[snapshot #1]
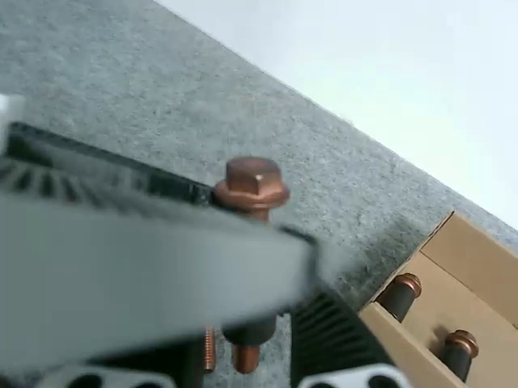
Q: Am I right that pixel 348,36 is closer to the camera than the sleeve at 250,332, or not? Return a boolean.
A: False
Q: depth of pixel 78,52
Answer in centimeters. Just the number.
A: 39.3
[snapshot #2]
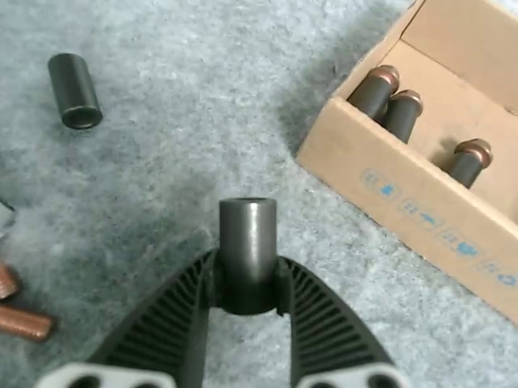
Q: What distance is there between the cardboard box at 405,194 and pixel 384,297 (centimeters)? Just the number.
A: 5.0
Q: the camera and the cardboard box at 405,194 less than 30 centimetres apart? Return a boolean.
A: True
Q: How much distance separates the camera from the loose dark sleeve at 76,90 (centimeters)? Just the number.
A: 17.0
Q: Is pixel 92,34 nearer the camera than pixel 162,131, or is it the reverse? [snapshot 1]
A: pixel 162,131
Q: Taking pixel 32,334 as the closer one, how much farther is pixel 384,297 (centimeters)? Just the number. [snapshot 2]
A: 4.2
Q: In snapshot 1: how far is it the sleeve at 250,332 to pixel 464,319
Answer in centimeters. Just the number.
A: 23.3
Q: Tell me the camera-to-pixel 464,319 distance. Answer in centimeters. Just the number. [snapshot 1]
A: 27.9
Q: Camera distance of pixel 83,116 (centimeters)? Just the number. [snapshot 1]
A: 31.5
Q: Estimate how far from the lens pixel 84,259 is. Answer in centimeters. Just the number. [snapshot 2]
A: 15.2
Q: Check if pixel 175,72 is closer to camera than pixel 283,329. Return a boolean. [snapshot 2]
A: False
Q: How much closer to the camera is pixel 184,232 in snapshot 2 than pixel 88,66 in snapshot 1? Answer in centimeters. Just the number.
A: 21.3
